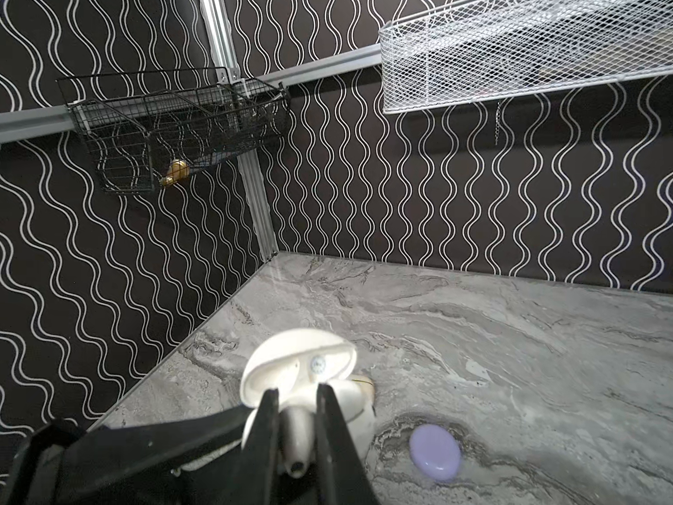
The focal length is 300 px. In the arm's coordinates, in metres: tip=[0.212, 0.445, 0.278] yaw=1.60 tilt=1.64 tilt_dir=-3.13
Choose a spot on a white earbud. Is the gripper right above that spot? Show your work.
White earbud: at (297, 437)
Where the gripper would land: below the image
Error right in the image ≈ 0.002 m
Error up in the image ≈ -0.010 m (measured in the arm's xy plane; from this camera angle, the point appears above the landing spot)
Image right, in the arm's axes = (cos(yaw), sin(yaw)) = (cos(1.60), sin(1.60)) = (-0.029, 1.000)
Image up, in the arm's axes = (-sin(yaw), cos(yaw)) = (-1.000, -0.029)
Move = error right * image right + error up * image up = 0.002 * (-0.029, 1.000) + (-0.010) * (-1.000, -0.029) = (0.010, 0.002) m
Target = tip + move = (0.212, 0.445) + (0.010, 0.002) = (0.222, 0.447) m
Distance to move = sqrt(0.010^2 + 0.002^2) = 0.010 m
Lined up (within 0.02 m)? 0.010 < 0.02, so yes
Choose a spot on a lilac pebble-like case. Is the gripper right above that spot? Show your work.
Lilac pebble-like case: at (435, 452)
Where the gripper would land: below the image
Error right in the image ≈ 0.098 m
Error up in the image ≈ 0.132 m
Image right, in the arm's axes = (cos(yaw), sin(yaw)) = (cos(1.60), sin(1.60)) = (-0.029, 1.000)
Image up, in the arm's axes = (-sin(yaw), cos(yaw)) = (-1.000, -0.029)
Move = error right * image right + error up * image up = 0.098 * (-0.029, 1.000) + 0.132 * (-1.000, -0.029) = (-0.135, 0.094) m
Target = tip + move = (0.212, 0.445) + (-0.135, 0.094) = (0.077, 0.539) m
Distance to move = sqrt((-0.135)^2 + 0.094^2) = 0.165 m
Lined up (within 0.02 m)? 0.165 >= 0.02, so no
